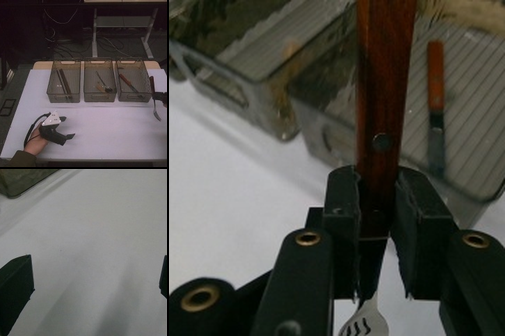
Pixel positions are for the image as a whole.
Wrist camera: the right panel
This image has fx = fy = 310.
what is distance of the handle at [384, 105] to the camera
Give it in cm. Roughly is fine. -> Close to 8 cm.
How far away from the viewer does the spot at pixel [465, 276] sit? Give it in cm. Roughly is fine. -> It's about 6 cm away.
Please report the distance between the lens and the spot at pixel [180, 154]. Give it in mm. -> About 299 mm from the camera.
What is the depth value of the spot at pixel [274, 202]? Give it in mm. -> It's 255 mm away.
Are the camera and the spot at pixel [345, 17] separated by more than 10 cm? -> Yep.
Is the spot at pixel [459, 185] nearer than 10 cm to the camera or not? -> Nope.
